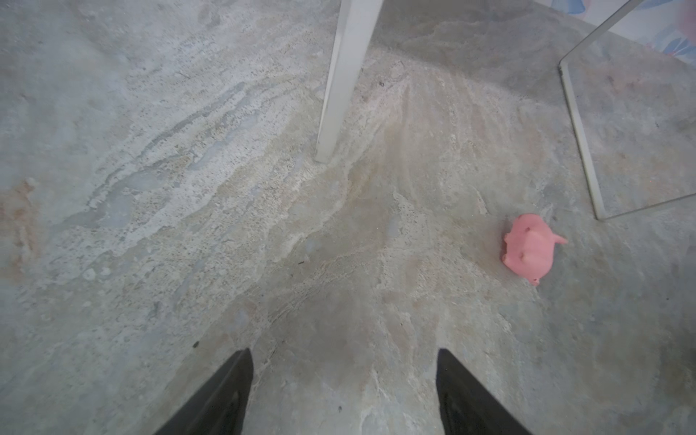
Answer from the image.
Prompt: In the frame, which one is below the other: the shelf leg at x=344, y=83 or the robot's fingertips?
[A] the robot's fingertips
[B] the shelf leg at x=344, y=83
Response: [A]

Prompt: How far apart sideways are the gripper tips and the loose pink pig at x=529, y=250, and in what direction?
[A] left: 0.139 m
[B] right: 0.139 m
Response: [B]

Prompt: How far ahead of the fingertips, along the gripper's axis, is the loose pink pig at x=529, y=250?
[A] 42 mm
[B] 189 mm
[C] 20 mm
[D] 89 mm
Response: [D]

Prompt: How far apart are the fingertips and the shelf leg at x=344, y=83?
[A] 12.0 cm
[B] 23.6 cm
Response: [A]

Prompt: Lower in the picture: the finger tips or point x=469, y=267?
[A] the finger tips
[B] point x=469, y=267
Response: [A]

